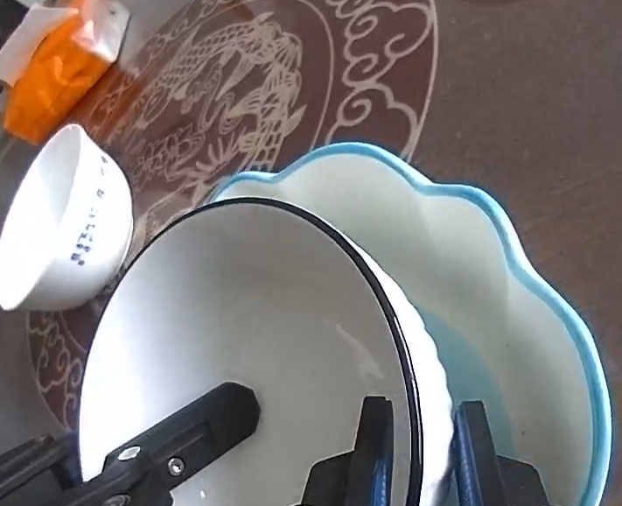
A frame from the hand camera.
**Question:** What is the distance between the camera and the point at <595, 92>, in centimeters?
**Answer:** 16.2 centimeters

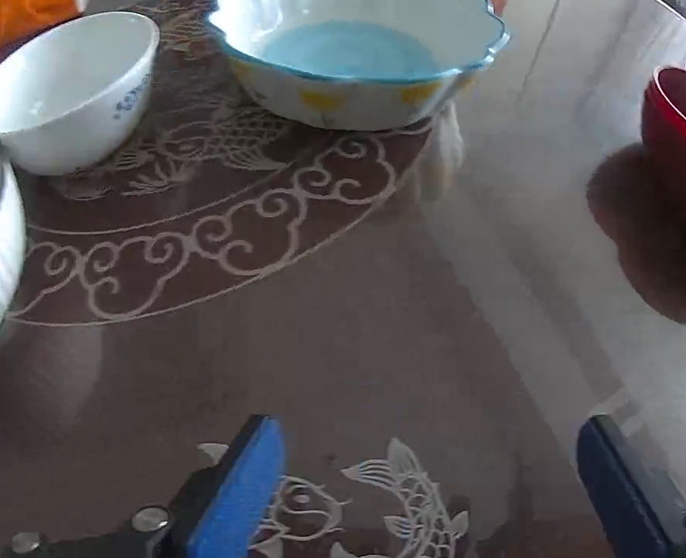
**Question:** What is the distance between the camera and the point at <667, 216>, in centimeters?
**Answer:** 24.6 centimeters

